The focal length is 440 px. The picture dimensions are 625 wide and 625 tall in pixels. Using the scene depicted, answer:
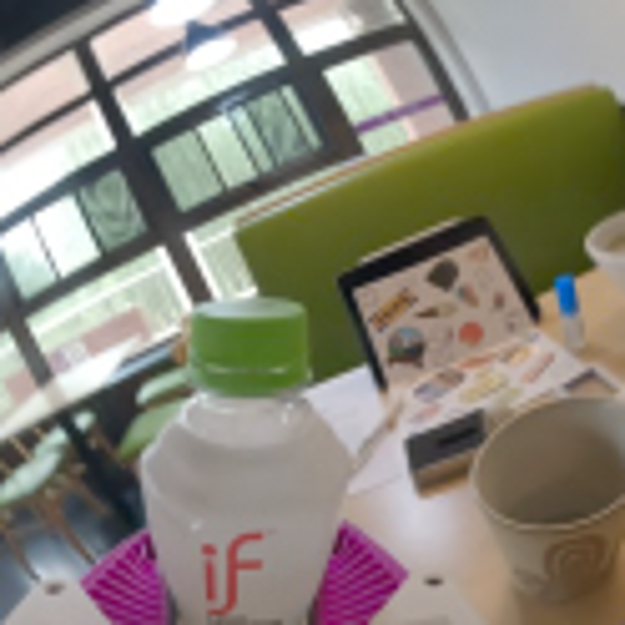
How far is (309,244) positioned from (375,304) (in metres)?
0.585

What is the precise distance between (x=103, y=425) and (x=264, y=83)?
8.904 feet

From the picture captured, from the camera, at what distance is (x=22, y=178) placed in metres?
2.680

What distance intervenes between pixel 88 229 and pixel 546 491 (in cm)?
322.4

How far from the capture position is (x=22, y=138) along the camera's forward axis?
2.611 metres

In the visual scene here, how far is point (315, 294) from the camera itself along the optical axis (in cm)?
119.8

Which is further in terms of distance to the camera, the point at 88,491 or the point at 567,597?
the point at 88,491

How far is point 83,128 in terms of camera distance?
270.6cm

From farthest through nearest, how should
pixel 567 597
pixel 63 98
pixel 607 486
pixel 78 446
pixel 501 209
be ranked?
pixel 63 98 > pixel 78 446 > pixel 501 209 > pixel 607 486 > pixel 567 597

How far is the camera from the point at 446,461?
0.355 meters

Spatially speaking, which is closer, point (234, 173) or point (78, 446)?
point (78, 446)

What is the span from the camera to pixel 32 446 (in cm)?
263.7

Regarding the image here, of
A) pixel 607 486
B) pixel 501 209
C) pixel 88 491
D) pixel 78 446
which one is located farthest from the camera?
pixel 88 491

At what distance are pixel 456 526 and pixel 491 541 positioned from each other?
0.037 m

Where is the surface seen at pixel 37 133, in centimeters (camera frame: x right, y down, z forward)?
(-198.6, -140.6, 264.2)

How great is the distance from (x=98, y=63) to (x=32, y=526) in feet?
11.566

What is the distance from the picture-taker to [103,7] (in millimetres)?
2437

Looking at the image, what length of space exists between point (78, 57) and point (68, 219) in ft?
4.274

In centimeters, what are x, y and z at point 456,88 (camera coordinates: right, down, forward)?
(112.3, -167.2, 286.3)

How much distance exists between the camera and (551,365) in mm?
436

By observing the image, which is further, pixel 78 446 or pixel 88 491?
pixel 88 491

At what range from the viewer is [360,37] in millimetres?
2806

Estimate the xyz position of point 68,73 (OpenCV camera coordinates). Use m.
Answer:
(-1.750, -1.877, 2.596)
